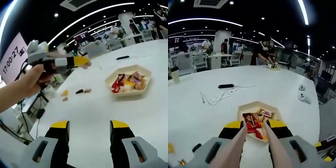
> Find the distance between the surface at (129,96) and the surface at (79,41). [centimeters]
About 287.7 centimeters
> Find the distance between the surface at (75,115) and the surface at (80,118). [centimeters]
About 3.6 centimeters
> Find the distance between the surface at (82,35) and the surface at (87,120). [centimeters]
About 296.6 centimeters
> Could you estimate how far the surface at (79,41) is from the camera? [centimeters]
About 253.1 centimeters
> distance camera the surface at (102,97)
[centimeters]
About 30.4 centimeters
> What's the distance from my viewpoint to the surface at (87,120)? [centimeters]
About 24.2 centimeters
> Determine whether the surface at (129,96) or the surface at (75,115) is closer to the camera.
The surface at (129,96)
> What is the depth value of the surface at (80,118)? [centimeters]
About 26.8 centimeters
